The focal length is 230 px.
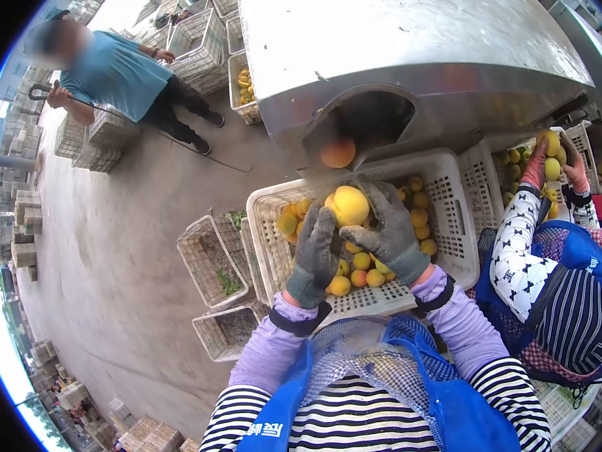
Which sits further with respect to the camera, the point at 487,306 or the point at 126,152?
the point at 126,152

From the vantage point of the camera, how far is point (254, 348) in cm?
33.2

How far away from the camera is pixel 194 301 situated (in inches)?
69.52

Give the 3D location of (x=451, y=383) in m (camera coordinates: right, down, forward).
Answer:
(0.180, 0.197, 0.189)

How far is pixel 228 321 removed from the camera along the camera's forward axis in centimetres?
167.6

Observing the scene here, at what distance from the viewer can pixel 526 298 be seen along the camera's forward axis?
221 mm

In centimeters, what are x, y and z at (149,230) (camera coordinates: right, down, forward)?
(-133.7, 3.8, 170.6)

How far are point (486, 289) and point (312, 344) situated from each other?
411mm

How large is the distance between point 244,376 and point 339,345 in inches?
6.76

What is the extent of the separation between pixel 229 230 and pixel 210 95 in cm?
111.2

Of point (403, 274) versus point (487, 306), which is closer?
point (403, 274)

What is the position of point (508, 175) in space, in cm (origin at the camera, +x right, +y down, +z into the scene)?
(83.6, -20.7, 63.0)

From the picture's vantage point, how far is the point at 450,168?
47.4 centimetres

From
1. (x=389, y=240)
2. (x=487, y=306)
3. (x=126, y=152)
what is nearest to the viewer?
(x=389, y=240)

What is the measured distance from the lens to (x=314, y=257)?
1.008 ft

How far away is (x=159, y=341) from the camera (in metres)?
1.823

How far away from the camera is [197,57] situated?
1.150 meters

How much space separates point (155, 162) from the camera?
1684 mm

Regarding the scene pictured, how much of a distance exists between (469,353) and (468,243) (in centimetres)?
31.7

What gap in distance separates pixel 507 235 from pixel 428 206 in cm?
36.2

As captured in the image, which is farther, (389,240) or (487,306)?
(487,306)

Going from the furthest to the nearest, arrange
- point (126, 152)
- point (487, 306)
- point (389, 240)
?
point (126, 152), point (487, 306), point (389, 240)

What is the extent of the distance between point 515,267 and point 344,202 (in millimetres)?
334
